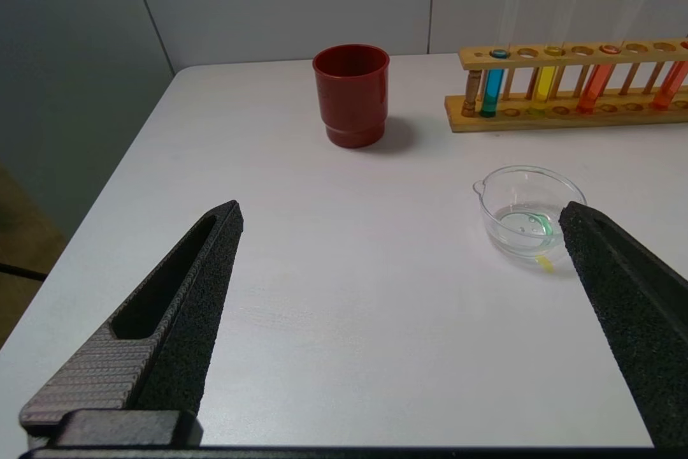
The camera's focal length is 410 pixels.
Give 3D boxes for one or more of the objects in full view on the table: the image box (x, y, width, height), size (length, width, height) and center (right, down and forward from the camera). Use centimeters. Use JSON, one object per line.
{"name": "clear glass bowl", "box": [473, 165, 113, 106], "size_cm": [11.0, 9.3, 2.3], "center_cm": [17.0, -2.4, 37.5]}

